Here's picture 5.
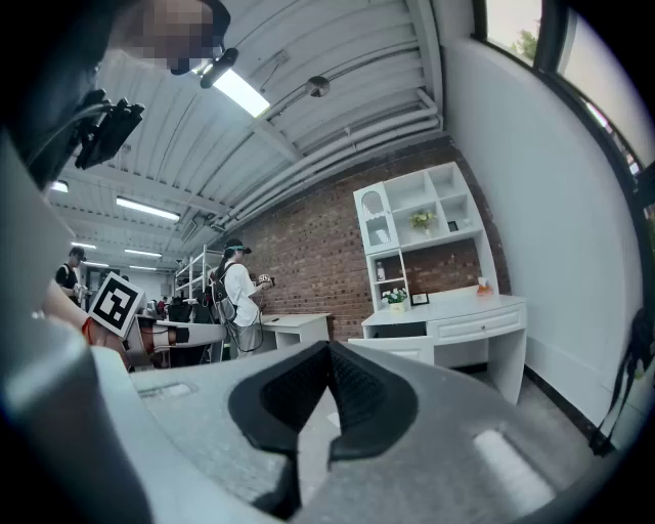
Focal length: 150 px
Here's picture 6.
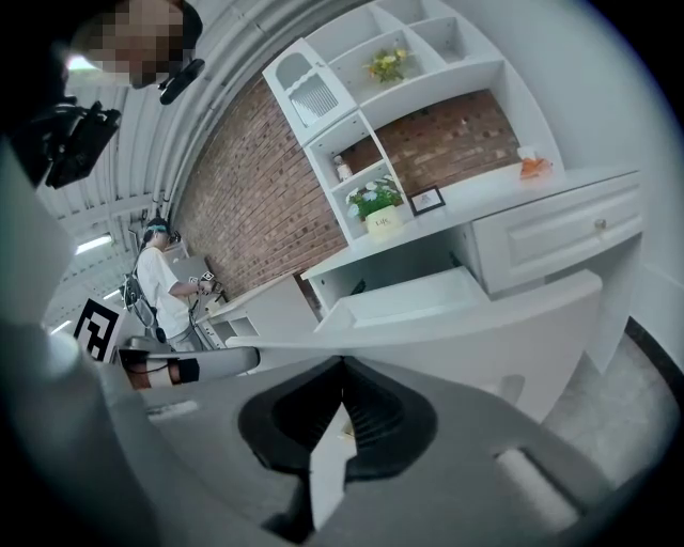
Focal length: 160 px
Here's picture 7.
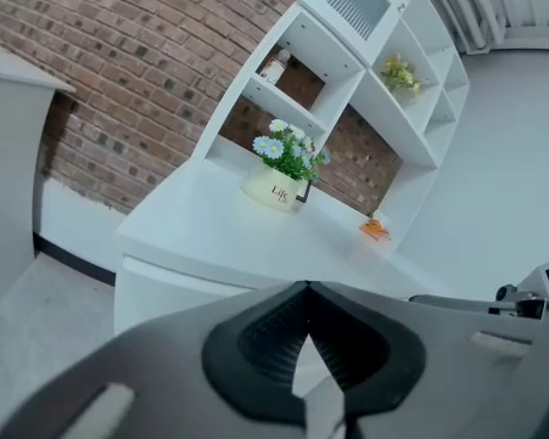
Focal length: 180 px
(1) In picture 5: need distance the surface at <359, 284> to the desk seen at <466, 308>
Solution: Close to 1.05m.
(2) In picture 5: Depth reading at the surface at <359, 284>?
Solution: That's 1.67m.
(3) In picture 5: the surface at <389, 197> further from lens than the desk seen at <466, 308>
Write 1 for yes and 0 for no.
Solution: 1
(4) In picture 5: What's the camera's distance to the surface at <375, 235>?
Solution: I'd say 1.31m.
